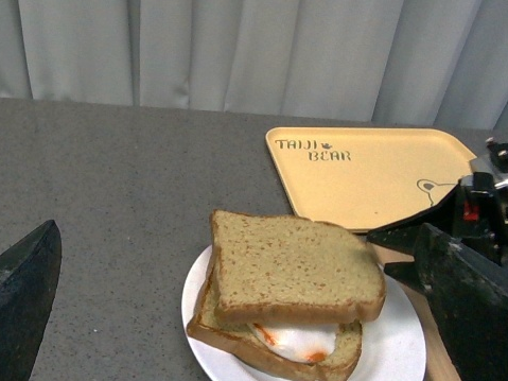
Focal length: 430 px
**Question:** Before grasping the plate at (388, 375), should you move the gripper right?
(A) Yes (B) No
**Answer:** A

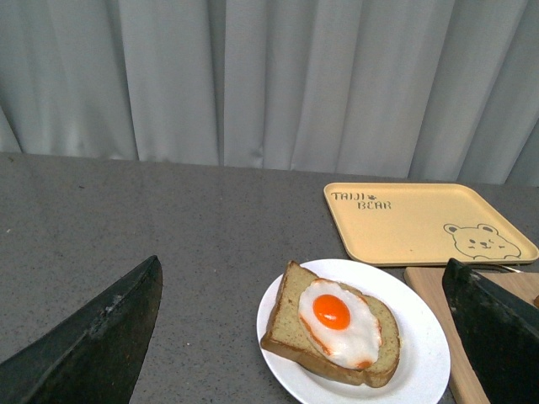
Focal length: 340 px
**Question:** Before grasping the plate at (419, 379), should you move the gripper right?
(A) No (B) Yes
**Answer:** B

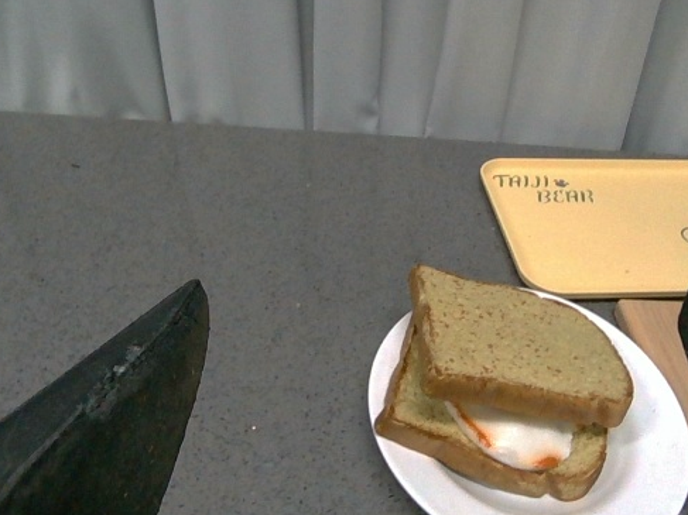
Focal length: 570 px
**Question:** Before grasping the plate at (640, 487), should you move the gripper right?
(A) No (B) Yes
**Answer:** B

